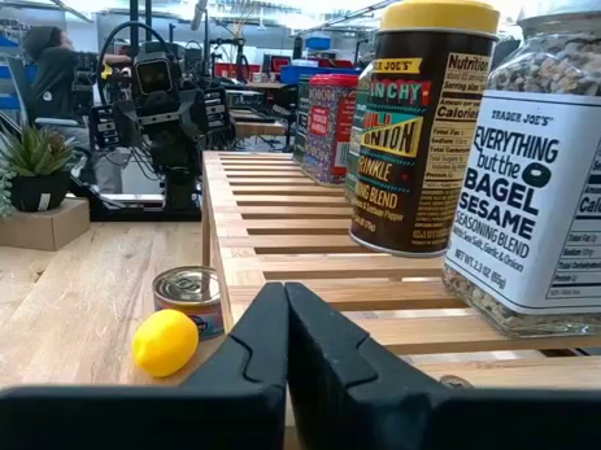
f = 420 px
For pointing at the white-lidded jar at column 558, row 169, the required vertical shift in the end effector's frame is up.
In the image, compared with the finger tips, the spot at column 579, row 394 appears lower.
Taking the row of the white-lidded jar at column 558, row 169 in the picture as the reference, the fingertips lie below it.
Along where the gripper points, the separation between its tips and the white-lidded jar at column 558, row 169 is 0.017 meters.
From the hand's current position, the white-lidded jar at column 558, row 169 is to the right.
